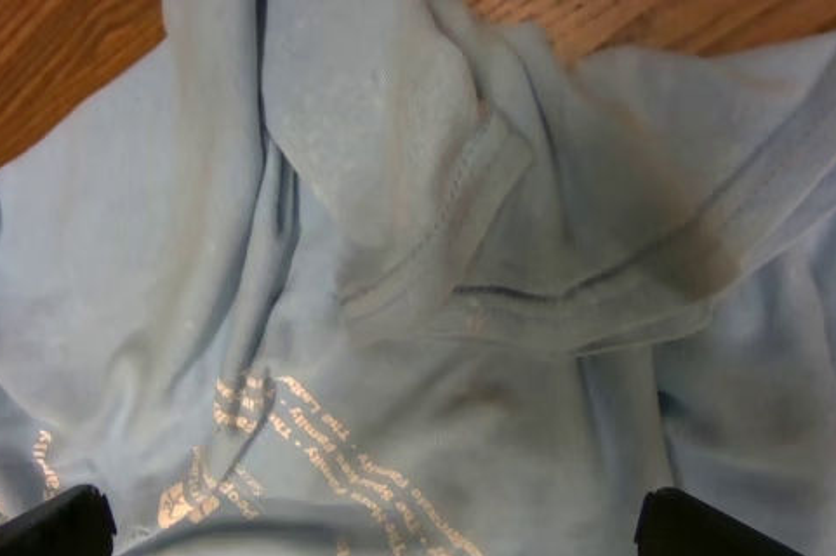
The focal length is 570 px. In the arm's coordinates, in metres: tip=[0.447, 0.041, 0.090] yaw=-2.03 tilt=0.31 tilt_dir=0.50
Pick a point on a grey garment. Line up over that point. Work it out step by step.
Grey garment: pixel (397, 289)
Going straight down, the gripper lands at: (450, 348)
Error right in the image ≈ -0.017 m
Error up in the image ≈ 0.019 m
Image right, in the arm's axes = (cos(yaw), sin(yaw)) = (cos(-2.03), sin(-2.03)) = (-0.443, -0.896)
Image up, in the arm's axes = (-sin(yaw), cos(yaw)) = (0.896, -0.443)
Move = error right · image right + error up · image up = -0.017 · (-0.443, -0.896) + 0.019 · (0.896, -0.443) = (0.025, 0.007) m
New position = tip + move = (0.447, 0.041) + (0.025, 0.007) = (0.472, 0.048) m
Length of the move = √(0.025² + 0.007²) = 0.026 m
Lined up already (within 0.02 m)? 0.026 ≥ 0.02, so no
